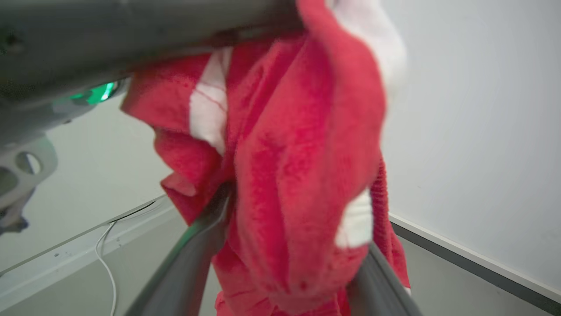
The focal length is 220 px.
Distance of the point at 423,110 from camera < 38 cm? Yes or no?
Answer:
No.
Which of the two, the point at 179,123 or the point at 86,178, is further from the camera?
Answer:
point at 86,178
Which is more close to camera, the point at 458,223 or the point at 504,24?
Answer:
point at 504,24
